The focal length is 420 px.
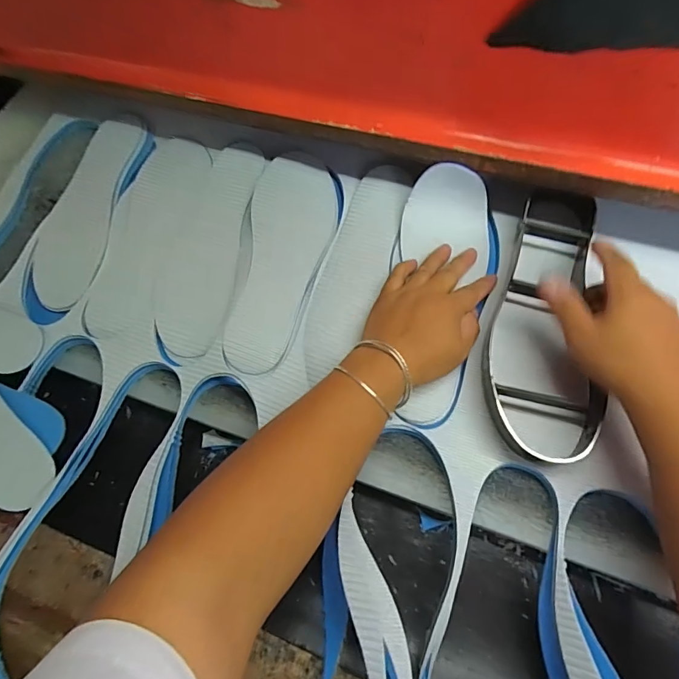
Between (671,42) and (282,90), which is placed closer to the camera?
(671,42)

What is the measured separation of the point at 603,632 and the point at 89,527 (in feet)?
1.54

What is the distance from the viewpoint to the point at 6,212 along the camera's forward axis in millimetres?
494

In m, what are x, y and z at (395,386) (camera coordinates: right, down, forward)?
(0.044, 0.037, 0.330)

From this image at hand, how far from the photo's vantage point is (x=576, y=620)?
29.1 cm

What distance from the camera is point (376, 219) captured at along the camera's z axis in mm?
459

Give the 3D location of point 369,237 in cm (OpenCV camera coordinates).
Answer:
(3.2, -10.9, 45.2)

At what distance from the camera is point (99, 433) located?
1.299ft

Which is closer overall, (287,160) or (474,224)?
(474,224)

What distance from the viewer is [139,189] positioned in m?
0.49

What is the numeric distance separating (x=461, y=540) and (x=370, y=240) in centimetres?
29.9

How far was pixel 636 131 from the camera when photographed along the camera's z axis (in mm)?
345

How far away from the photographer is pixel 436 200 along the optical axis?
43.4 centimetres

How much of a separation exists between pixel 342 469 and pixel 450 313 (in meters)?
0.17

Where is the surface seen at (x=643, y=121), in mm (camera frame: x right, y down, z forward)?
(239, -171, 337)

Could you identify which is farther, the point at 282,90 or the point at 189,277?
the point at 189,277

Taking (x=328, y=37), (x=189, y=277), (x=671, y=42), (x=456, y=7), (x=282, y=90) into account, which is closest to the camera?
(x=671, y=42)

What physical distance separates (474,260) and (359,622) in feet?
1.08

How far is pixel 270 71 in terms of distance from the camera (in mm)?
414

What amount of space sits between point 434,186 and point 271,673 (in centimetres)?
46.4

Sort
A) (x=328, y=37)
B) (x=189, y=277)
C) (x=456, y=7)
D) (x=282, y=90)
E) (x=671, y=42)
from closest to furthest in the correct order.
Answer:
(x=671, y=42) < (x=456, y=7) < (x=328, y=37) < (x=282, y=90) < (x=189, y=277)

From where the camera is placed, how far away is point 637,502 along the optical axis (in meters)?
0.33

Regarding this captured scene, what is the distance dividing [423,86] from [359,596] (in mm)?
414
